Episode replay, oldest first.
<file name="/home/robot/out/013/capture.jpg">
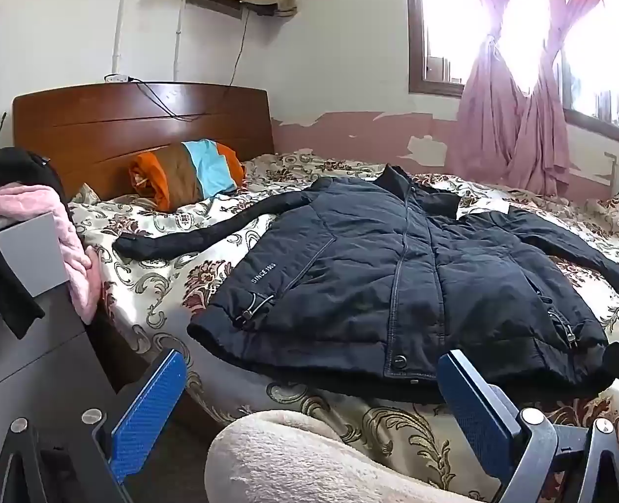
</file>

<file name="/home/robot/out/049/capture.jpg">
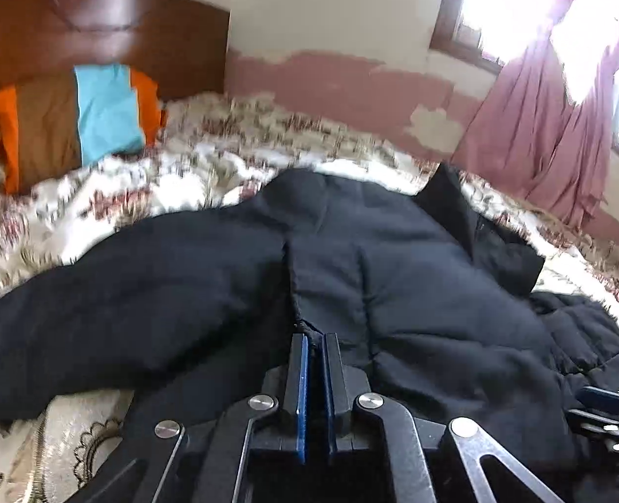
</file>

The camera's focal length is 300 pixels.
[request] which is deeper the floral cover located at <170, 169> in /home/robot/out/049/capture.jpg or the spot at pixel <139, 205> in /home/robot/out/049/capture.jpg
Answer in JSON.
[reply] {"result": "floral cover located at <170, 169> in /home/robot/out/049/capture.jpg"}
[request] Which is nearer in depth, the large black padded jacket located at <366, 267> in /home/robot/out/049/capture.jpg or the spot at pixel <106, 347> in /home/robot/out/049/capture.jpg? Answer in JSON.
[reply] {"result": "spot at pixel <106, 347> in /home/robot/out/049/capture.jpg"}
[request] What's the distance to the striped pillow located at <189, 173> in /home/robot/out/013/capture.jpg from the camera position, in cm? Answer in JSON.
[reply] {"result_cm": 105.7}
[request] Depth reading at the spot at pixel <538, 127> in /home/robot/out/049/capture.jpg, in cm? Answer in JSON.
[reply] {"result_cm": 82.4}
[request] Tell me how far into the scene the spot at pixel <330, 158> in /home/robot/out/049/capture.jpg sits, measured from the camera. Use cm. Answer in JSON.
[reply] {"result_cm": 82.1}
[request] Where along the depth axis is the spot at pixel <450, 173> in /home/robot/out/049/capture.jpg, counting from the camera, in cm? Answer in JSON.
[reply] {"result_cm": 34.1}
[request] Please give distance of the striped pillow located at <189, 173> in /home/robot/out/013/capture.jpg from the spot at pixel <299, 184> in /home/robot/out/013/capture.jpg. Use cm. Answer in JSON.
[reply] {"result_cm": 50.4}
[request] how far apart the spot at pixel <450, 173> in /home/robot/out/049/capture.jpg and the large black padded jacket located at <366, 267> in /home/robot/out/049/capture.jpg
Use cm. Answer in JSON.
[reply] {"result_cm": 24.2}
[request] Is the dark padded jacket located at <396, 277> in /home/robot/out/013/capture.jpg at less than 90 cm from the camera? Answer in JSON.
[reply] {"result": true}
